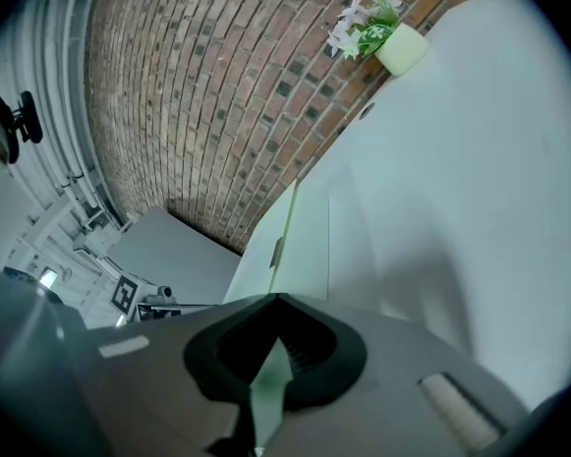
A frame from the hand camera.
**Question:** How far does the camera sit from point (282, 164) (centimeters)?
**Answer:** About 54.9 cm

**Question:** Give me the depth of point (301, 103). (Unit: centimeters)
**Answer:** About 37.9 cm

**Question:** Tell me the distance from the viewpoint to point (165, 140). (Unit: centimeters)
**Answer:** About 54.2 cm

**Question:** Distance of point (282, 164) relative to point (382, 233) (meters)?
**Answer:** About 0.504 m

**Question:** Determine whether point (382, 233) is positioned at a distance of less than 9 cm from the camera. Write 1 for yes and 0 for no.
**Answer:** 0

